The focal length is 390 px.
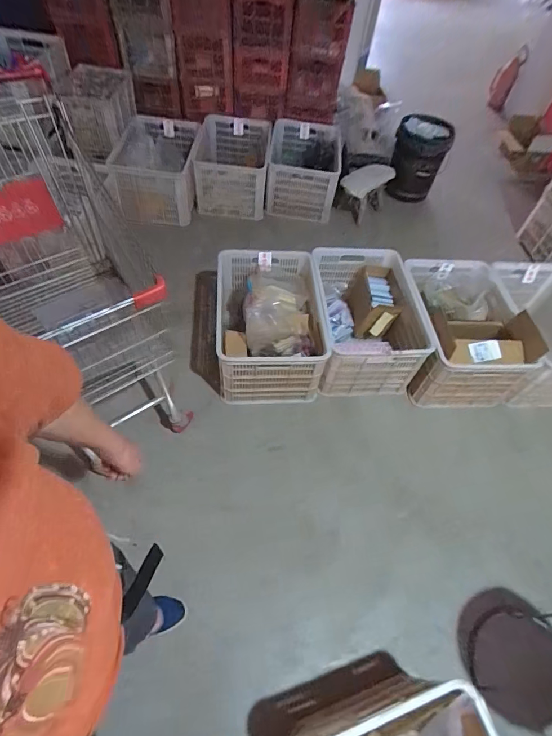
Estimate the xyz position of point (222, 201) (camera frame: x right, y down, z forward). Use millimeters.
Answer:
(-267, -834, 1944)

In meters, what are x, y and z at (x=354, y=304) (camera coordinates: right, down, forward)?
(0.358, -0.293, 1.781)

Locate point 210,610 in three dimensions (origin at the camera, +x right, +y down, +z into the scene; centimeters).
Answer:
(-19.7, 73.1, 117.2)

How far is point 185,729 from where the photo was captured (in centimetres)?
99.5

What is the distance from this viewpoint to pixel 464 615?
1.26 metres

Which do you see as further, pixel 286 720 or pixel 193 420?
pixel 193 420

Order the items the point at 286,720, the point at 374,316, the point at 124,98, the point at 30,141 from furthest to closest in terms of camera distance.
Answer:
the point at 124,98, the point at 374,316, the point at 30,141, the point at 286,720

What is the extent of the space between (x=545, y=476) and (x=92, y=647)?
68.86 inches

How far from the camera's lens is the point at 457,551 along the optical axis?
1.40 metres

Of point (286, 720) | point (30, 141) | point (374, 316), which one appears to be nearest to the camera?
point (286, 720)

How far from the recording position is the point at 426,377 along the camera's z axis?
4.933 ft

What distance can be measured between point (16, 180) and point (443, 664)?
1.89 metres

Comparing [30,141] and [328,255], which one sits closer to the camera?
[30,141]

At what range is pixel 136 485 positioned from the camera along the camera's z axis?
52.92 inches

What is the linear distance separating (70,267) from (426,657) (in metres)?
1.67

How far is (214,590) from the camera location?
1201 millimetres

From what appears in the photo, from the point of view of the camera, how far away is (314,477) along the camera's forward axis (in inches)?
56.48

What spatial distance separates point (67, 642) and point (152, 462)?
1.18m

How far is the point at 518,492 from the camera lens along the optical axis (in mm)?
1513

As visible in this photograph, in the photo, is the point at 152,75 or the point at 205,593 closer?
the point at 205,593

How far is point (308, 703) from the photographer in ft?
3.41

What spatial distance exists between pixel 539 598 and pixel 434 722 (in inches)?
26.41

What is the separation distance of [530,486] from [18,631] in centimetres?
175.9
